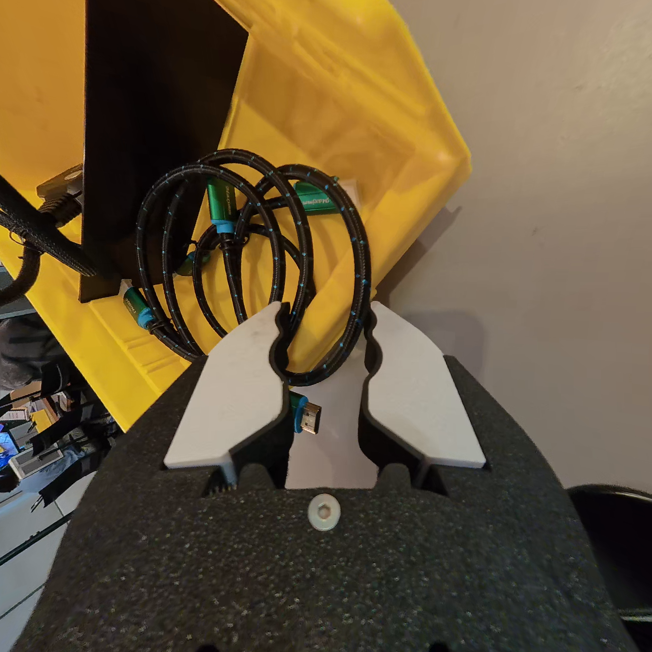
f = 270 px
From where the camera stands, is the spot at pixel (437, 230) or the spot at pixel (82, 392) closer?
spot at pixel (437, 230)
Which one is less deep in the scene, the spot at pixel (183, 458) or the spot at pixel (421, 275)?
spot at pixel (183, 458)
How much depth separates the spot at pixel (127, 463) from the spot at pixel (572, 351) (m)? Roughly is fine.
0.06
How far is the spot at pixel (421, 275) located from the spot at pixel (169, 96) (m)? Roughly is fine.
0.17
